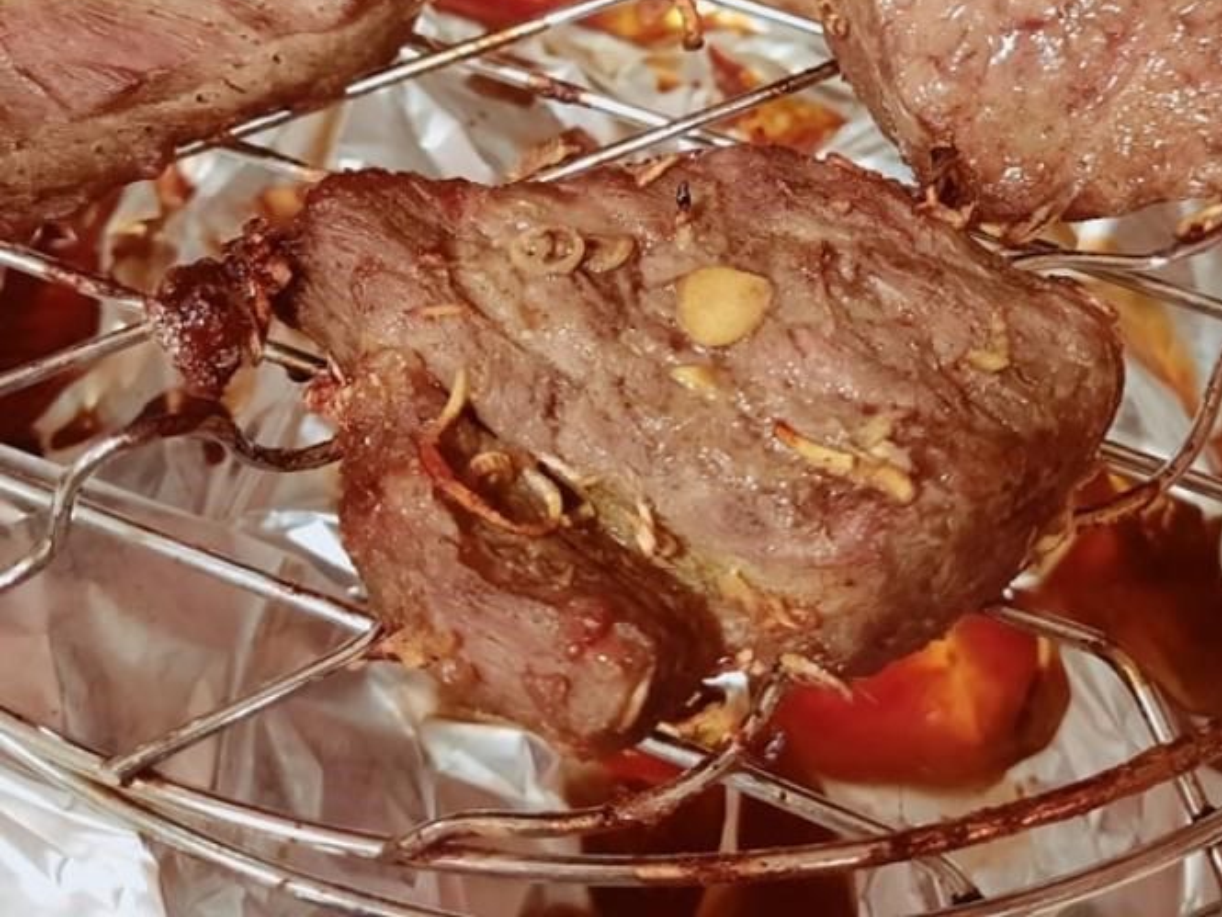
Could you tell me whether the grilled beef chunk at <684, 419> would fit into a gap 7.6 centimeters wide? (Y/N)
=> Y
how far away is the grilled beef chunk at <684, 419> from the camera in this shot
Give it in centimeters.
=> Approximately 30.0 centimeters
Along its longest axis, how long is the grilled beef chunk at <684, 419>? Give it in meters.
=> Approximately 0.100 meters
